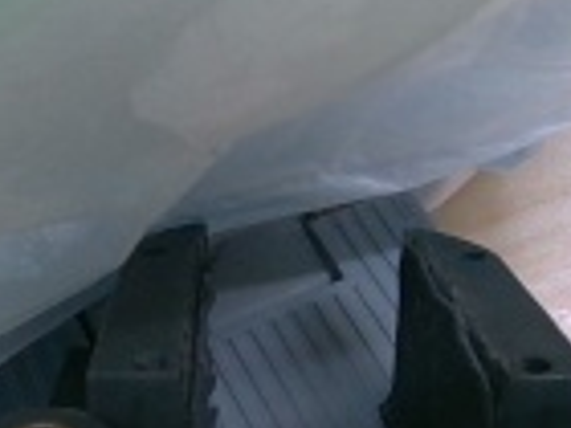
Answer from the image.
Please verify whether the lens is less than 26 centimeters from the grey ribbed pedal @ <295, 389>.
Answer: Yes.
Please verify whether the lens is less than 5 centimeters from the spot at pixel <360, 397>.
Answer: No.
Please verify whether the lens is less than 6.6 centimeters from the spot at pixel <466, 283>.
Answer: No.
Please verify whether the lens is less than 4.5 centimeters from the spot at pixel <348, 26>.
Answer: No.
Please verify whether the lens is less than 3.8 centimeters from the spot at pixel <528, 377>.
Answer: No.
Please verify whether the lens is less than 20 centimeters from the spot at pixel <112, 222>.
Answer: Yes.
